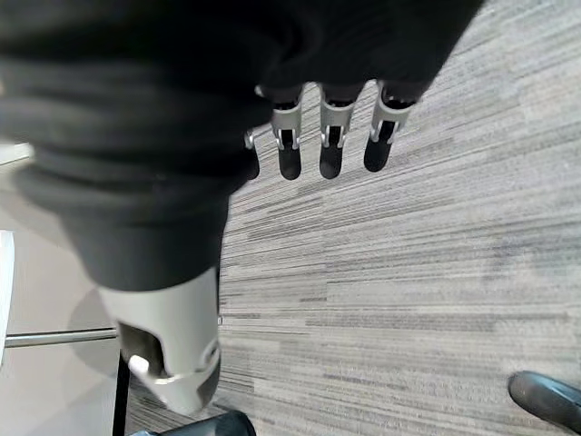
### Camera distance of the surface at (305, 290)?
Around 77.0 cm.

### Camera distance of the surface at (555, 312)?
Around 44.9 cm.

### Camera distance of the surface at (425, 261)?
Around 59.0 cm.

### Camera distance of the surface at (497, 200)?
Around 52.4 cm.

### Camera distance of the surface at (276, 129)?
Around 14.0 cm.

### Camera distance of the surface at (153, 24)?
Around 4.0 cm.

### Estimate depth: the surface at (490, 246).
Around 52.1 cm.

